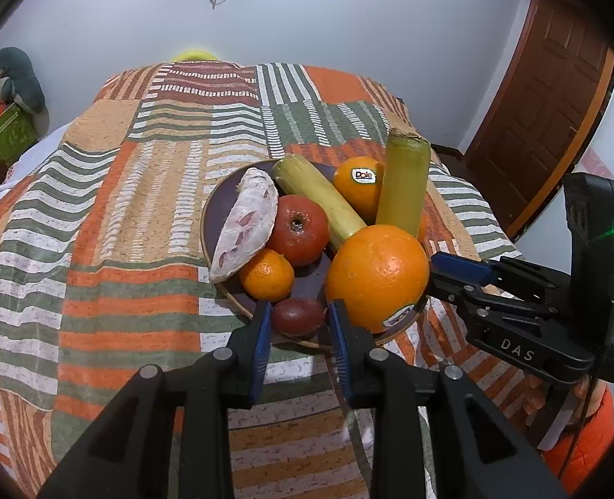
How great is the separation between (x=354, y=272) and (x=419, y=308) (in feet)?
0.266

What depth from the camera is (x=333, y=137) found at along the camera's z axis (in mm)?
333

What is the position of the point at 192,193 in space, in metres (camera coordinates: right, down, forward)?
(-0.106, -0.051, 0.210)

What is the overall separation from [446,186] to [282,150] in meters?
0.240

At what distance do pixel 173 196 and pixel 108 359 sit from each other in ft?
0.501

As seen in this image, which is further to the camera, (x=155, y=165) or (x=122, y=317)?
(x=155, y=165)

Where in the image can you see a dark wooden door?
(545, 116)

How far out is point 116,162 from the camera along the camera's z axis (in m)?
0.206

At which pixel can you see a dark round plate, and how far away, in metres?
(211, 222), 0.168 metres

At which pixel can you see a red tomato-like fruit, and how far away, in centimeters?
(298, 230), 15.3 centimeters

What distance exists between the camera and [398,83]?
1.219 m

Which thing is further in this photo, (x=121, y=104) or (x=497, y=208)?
(x=497, y=208)

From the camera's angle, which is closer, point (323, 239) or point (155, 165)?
point (323, 239)

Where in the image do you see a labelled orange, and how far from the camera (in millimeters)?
(361,185), 190 millimeters

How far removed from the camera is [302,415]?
0.406 feet

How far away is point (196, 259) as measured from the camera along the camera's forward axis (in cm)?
16.8

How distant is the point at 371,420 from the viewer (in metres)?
0.125

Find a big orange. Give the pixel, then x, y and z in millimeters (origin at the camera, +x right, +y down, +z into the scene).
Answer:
(377, 276), at (35, 14, 120)

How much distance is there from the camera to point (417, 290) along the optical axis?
0.409ft

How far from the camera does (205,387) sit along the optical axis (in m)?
0.061

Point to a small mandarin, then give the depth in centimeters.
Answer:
(267, 274), 13.8 centimeters

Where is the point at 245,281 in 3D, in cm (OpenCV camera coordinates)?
(-3.5, 1.8, 13.7)

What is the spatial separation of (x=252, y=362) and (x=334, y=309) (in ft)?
0.151
